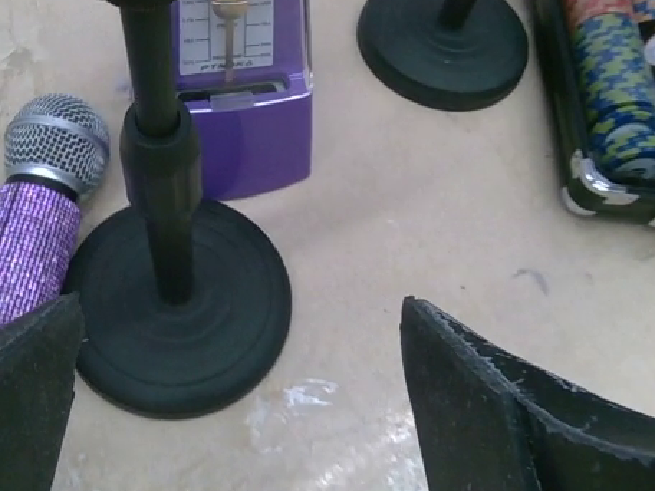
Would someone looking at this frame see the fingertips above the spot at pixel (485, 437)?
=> yes
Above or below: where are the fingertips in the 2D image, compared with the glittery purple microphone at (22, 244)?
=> below
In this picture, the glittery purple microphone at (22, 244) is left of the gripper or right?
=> left
